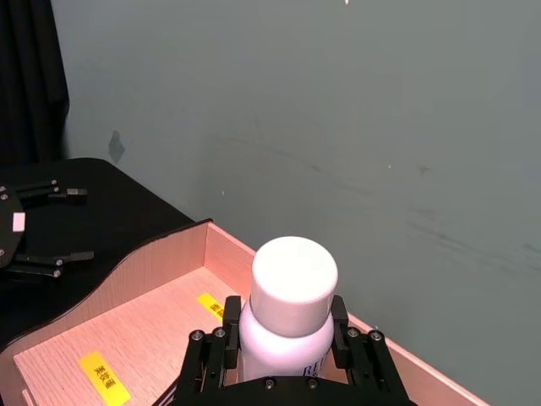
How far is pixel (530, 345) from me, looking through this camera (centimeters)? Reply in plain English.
Pixel (530, 345) appears at a camera distance of 31.1 centimeters.
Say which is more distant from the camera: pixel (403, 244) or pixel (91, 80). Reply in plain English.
Looking at pixel (403, 244) and pixel (91, 80), the one further back is pixel (91, 80).
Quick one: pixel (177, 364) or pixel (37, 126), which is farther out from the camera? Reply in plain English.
Looking at pixel (37, 126) and pixel (177, 364), the one further back is pixel (37, 126).
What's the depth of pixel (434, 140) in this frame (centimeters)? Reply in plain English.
Along the camera's viewing axis, pixel (434, 140) is 32.0 centimeters out.
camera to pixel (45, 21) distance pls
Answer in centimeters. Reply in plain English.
In camera coordinates, pixel (45, 21) has a depth of 73.8 centimeters.
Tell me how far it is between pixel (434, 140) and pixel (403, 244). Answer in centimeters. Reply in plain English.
As the crow flies, pixel (434, 140) to pixel (403, 244) is 11.5 centimeters.
